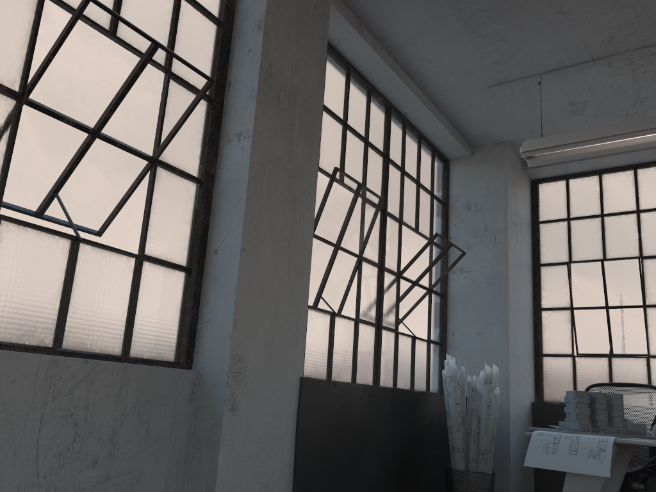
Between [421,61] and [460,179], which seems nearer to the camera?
[421,61]

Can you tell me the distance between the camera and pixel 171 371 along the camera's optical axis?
2.48m

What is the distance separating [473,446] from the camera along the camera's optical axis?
3.93 m

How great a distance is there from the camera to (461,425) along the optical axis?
3.93 m

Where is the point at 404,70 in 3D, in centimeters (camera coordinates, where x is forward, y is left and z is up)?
(431, -58, 145)

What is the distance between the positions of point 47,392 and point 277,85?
1.84 metres

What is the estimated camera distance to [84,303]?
224 centimetres

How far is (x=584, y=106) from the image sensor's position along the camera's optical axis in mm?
4641

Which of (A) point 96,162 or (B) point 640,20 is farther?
(B) point 640,20

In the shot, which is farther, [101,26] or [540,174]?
[540,174]

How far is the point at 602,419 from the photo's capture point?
3.47 meters

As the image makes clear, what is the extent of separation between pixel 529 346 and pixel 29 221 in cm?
1185

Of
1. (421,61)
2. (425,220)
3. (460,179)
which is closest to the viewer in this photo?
(421,61)

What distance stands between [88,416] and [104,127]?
3.79 feet

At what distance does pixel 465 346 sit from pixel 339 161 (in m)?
2.17

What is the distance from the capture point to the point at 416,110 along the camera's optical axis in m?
4.70

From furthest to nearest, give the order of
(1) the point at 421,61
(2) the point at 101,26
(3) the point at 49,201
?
(1) the point at 421,61 → (3) the point at 49,201 → (2) the point at 101,26

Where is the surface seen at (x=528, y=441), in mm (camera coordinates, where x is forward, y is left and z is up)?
(5118, -1804, -1621)

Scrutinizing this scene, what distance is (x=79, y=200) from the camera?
8.22 ft

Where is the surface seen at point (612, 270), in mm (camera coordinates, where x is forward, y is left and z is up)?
(5231, -2623, -75)

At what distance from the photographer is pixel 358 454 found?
10.9 ft

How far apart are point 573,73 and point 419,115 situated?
120 cm

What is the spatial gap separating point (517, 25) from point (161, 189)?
260 centimetres
